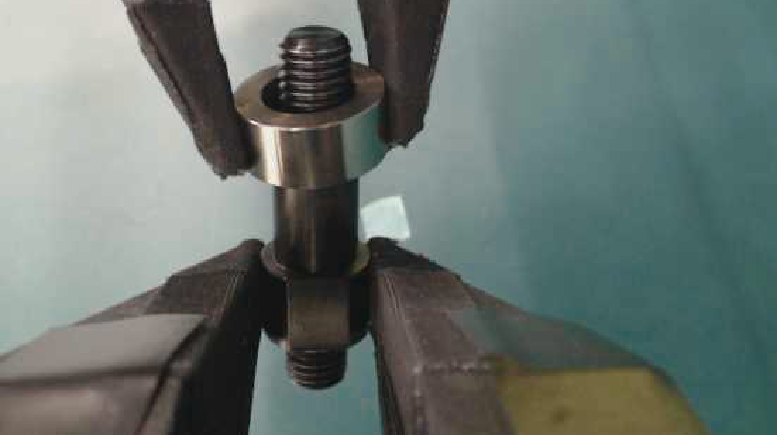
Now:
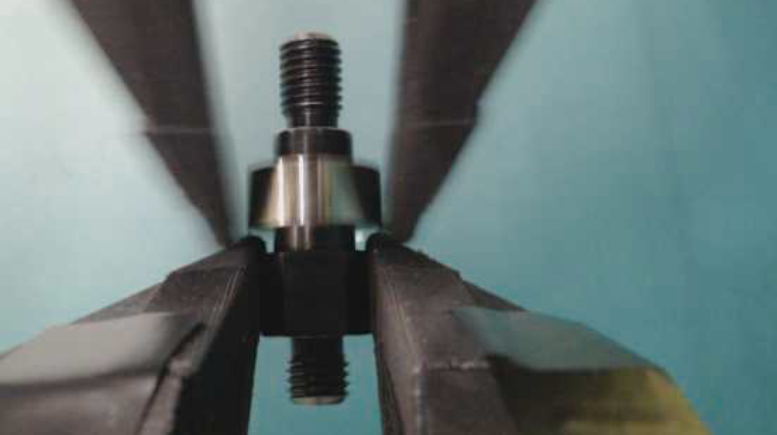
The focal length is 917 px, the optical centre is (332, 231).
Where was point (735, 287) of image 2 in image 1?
out of view
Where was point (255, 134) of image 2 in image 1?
hidden
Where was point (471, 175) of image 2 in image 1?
[506, 161]
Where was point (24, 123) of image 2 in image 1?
[88, 185]
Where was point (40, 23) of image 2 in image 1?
[93, 96]
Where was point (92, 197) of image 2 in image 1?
[154, 240]
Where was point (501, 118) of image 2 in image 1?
[527, 104]
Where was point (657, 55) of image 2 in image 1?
[673, 19]
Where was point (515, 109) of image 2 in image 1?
[540, 93]
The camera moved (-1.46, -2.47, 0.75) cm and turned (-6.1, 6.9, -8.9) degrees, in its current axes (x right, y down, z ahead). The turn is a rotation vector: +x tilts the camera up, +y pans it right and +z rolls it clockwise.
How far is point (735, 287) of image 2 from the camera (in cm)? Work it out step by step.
Same point in image 1: out of view, so can't triangulate
Estimated depth ≈ 22.3 cm
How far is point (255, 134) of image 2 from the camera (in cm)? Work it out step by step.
Same point in image 1: hidden, so can't triangulate
Estimated depth ≈ 23.6 cm
